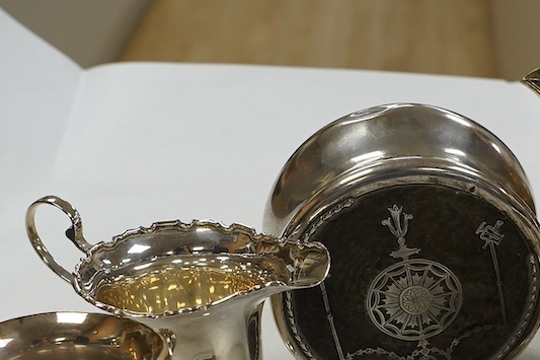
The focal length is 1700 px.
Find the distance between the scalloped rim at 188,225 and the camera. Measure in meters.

0.609 m.

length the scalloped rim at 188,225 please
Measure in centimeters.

8.9 cm.

